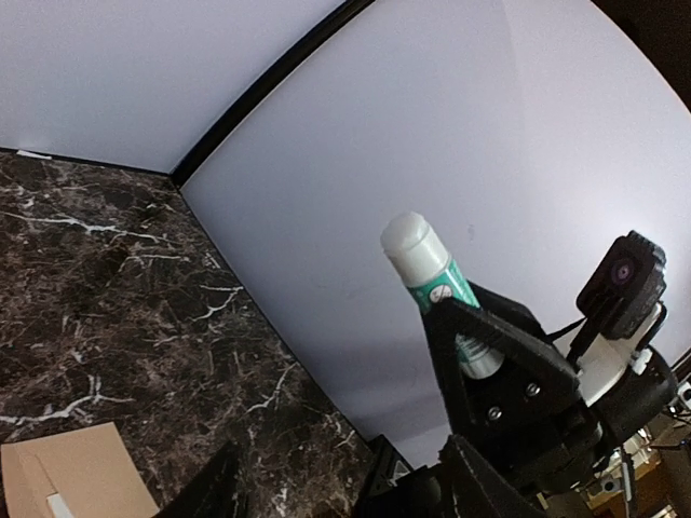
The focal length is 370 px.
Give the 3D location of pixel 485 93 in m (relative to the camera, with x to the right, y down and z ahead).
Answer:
(0.280, -0.314, 0.612)

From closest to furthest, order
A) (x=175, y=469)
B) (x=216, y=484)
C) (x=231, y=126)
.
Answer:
(x=216, y=484)
(x=175, y=469)
(x=231, y=126)

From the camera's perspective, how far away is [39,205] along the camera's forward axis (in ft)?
1.25

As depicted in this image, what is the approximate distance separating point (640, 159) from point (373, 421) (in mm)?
755

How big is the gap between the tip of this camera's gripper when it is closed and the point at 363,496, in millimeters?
538

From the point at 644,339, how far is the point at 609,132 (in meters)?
0.60

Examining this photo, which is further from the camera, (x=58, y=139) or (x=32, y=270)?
(x=58, y=139)

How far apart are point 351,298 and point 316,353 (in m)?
0.14

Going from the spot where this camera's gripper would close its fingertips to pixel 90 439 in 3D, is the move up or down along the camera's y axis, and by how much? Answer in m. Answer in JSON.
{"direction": "down", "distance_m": 0.113}

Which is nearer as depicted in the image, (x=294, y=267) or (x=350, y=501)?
(x=350, y=501)

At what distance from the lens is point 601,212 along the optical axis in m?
0.56

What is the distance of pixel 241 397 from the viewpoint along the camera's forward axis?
1.585 ft

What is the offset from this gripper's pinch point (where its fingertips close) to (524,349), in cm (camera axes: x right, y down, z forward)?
(7.6, -1.7, 4.7)

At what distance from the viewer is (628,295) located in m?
0.14

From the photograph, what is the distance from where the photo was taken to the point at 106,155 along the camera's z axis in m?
0.58

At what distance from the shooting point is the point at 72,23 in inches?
12.75

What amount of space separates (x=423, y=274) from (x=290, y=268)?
61.6 centimetres

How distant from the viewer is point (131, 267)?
18.66 inches

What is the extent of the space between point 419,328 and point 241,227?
0.42 meters

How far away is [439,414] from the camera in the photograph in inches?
26.63

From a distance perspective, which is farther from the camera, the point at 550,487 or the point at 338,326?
the point at 338,326

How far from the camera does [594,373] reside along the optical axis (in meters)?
0.16

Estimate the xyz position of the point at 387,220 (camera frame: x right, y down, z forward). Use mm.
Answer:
(94, -74, 684)

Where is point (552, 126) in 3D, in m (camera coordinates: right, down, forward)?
(0.401, -0.248, 0.578)

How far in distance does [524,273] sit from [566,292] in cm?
9.3

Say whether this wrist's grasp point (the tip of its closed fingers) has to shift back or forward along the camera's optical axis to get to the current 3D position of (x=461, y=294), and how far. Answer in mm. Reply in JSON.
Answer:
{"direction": "forward", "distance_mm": 53}

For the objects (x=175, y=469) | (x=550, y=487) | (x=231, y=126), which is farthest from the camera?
(x=231, y=126)
